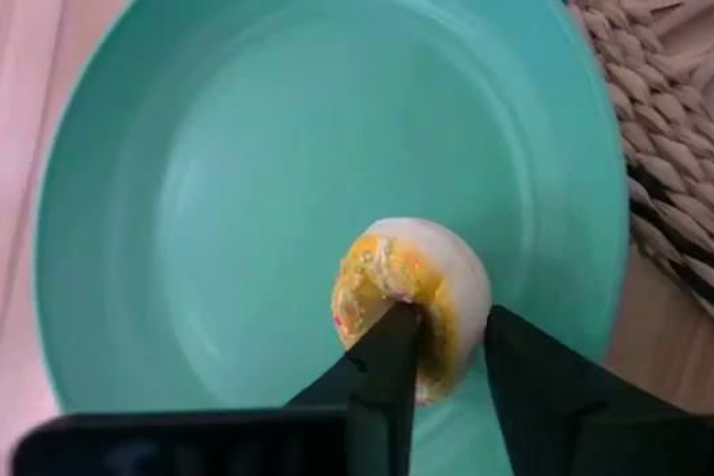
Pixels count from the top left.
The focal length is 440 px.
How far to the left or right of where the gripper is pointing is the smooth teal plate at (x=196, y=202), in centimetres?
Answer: Close to 9.2 centimetres left.
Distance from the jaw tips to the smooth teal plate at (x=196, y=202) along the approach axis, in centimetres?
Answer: Estimated 6.1 centimetres.
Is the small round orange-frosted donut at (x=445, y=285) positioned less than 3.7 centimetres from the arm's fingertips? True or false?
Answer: true
